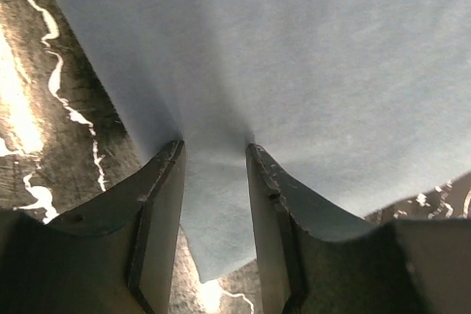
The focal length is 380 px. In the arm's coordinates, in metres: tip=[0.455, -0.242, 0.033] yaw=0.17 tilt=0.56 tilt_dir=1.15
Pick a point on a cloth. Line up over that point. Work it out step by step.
Cloth: pixel (327, 15)
Spot straight below the gripper: (212, 149)
Offset right in the image ≈ 0.041 m
Offset up in the image ≈ 0.053 m
Image right, in the arm's axes = (cos(yaw), sin(yaw)) = (cos(0.17), sin(0.17)) = (0.986, 0.169)
Image up, in the arm's axes = (-sin(yaw), cos(yaw)) = (-0.169, 0.986)
Move = offset right × image right + offset up × image up = 0.041 × (0.986, 0.169) + 0.053 × (-0.169, 0.986) = (0.031, 0.059) m
New position = tip + move = (0.455, -0.242) + (0.031, 0.059) = (0.486, -0.183) m
Length of the move = √(0.031² + 0.059²) = 0.067 m
Lined up to begin with (within 0.02 m)? 0.067 ≥ 0.02, so no
